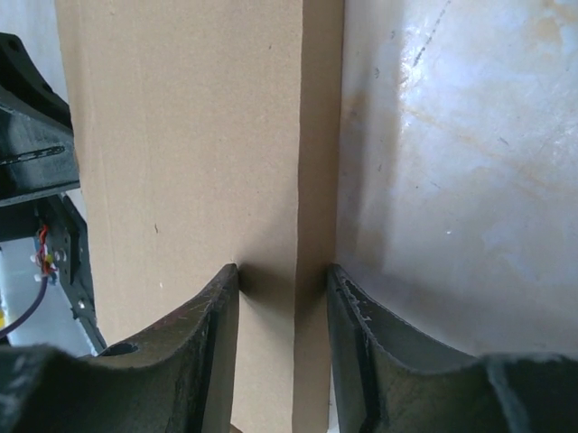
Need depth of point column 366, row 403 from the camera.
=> 7.4 centimeters
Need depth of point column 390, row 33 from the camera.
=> 12.0 centimeters
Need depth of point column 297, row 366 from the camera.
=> 13.9 centimeters
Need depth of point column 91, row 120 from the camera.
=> 21.3 centimeters
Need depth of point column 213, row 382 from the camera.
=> 8.7 centimeters
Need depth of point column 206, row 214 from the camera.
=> 15.6 centimeters
